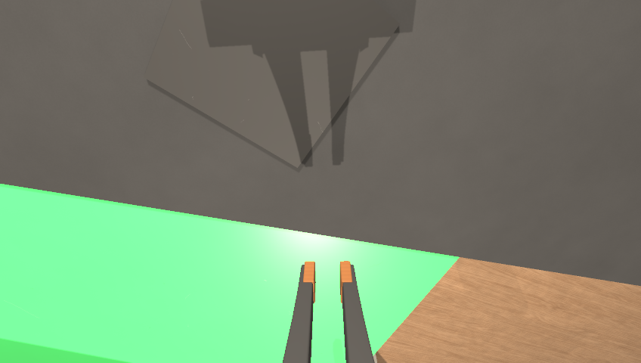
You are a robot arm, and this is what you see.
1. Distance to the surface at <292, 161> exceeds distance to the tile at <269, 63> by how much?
30 millimeters
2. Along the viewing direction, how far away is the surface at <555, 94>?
177 millimeters
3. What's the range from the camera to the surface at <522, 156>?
197 millimeters
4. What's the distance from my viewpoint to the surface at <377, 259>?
242 millimeters
